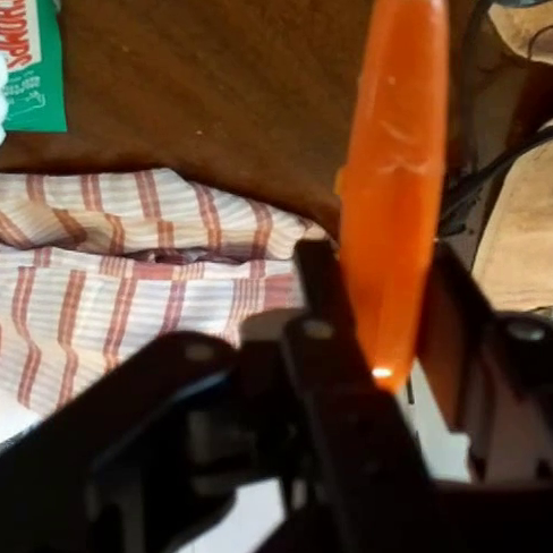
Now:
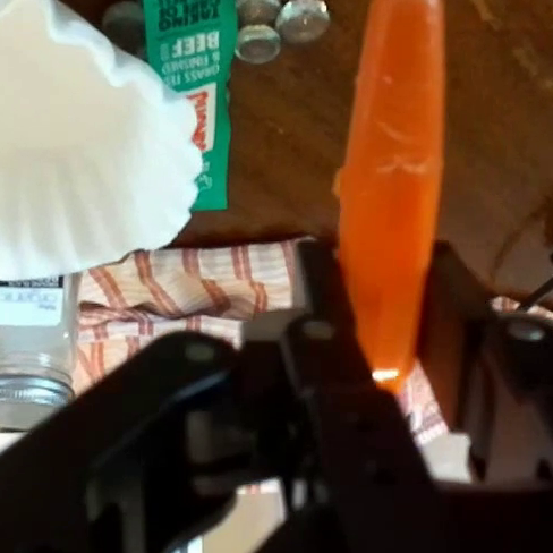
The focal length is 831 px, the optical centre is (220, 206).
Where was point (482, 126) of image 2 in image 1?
[344, 57]
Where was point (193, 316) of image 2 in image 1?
[43, 248]
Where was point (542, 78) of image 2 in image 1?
hidden
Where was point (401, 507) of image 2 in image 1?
on the gripper
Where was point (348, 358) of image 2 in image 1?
on the gripper
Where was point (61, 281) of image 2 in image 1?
out of view
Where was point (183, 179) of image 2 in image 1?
out of view
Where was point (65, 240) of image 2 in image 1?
out of view
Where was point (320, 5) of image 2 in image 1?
out of view
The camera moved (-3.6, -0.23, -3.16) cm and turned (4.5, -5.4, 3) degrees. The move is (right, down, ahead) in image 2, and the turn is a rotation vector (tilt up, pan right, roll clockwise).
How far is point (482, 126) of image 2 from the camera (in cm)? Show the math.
Same point in image 1: (344, 57)
Lens distortion: small
Without the rotation = (344, 57) rotated by (-4.5, 5.4, -3) degrees = (417, 113)
Disparity in x = 417 - 482 = -65 px
Pixels from centre = 417 - 220 = 197 px
Depth = (focal length * move right - pixels from centre * move ahead) / disparity = (831 * (-3.6) - 197 * (-3.16)) / (-65) = (-2991.6 - (-622.52)) / (-65) = -2369.08 / (-65) = 36.4 cm
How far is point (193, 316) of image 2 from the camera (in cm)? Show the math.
Same point in image 1: (43, 248)
Lens distortion: small
Without the rotation = (43, 248) rotated by (-4.5, 5.4, -3) degrees = (127, 320)
Disparity in x = 127 - 193 = -66 px
Pixels from centre = 127 - 220 = -93 px
Depth = (focal length * move right - pixels from centre * move ahead) / disparity = (831 * (-3.6) - (-93) * (-3.16)) / (-66) = (-2991.6 - 293.88) / (-66) = -3285.48 / (-66) = 49.8 cm
